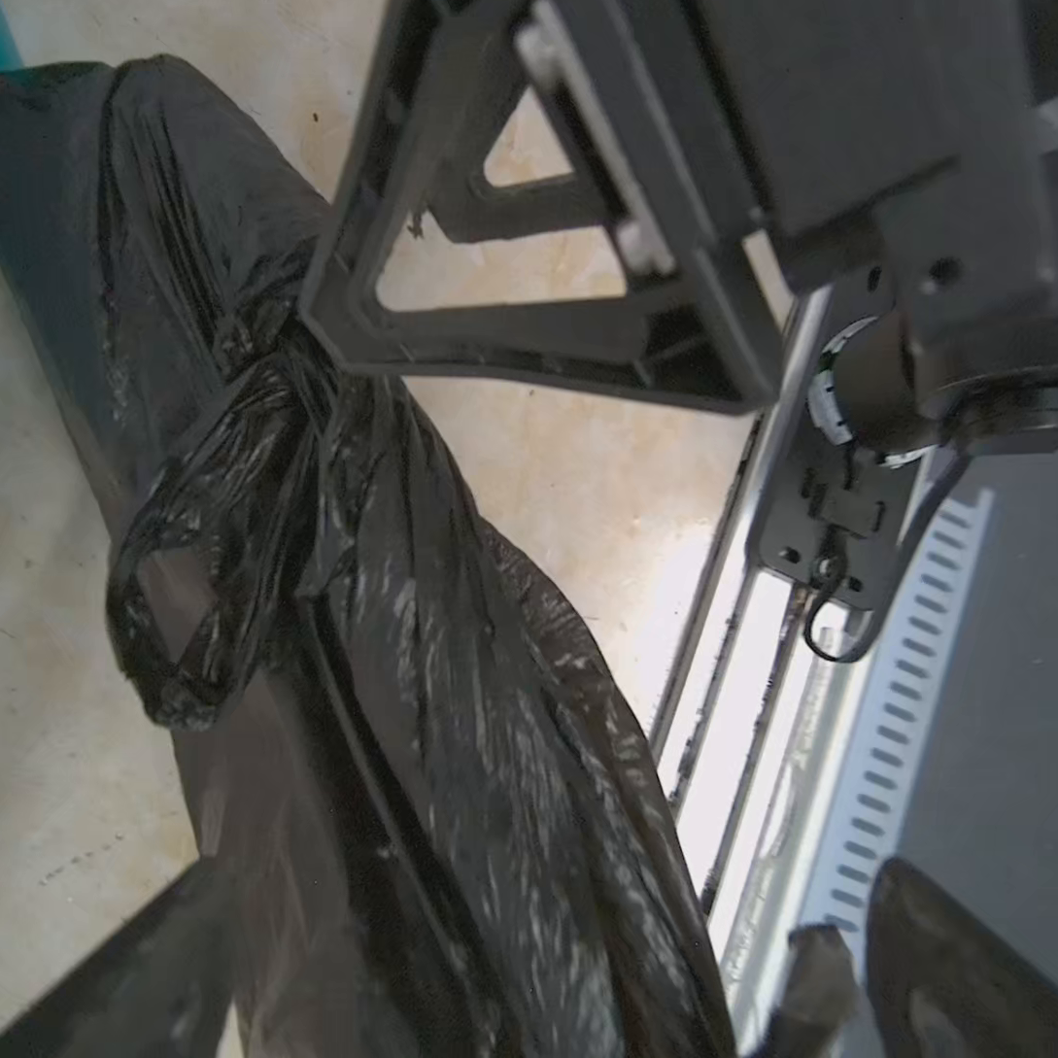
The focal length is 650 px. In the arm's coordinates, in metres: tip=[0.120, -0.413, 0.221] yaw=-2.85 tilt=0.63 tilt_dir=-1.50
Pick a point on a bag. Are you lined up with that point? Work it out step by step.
Bag: pixel (143, 173)
Going straight down, the gripper lands at: (457, 687)
Offset right in the picture ≈ -0.102 m
Offset up in the picture ≈ 0.157 m
Picture right, in the arm's axes = (cos(yaw), sin(yaw)) = (cos(-2.85), sin(-2.85)) = (-0.958, -0.287)
Picture up, in the arm's axes = (-sin(yaw), cos(yaw)) = (0.287, -0.958)
Move = offset right * picture right + offset up * picture up = -0.102 * (-0.958, -0.287) + 0.157 * (0.287, -0.958) = (0.143, -0.121) m
New position = tip + move = (0.120, -0.413) + (0.143, -0.121) = (0.263, -0.534) m
Distance to move = sqrt(0.143^2 + (-0.121)^2) = 0.187 m
Lined up (within 0.02 m)? 0.187 >= 0.02, so no
